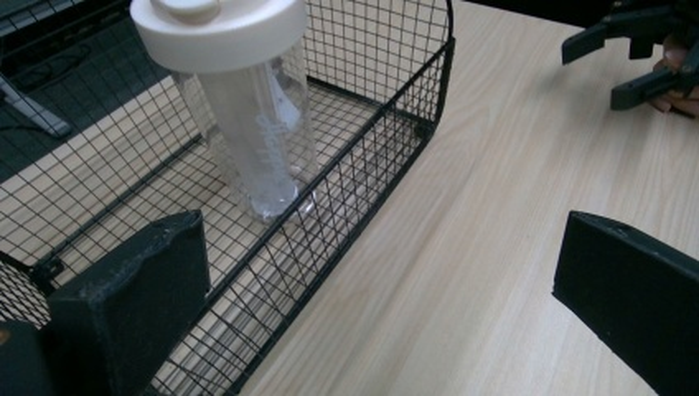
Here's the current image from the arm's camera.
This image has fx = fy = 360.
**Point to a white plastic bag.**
I don't see any white plastic bag in this image.

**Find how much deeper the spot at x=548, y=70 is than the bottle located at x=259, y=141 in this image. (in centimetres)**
20.0 cm

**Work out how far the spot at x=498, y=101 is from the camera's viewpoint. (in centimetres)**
39.0 cm

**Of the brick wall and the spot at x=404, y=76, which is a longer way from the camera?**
This image doesn't seem to have a brick wall in it.

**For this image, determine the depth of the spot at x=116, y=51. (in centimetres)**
176.1 cm

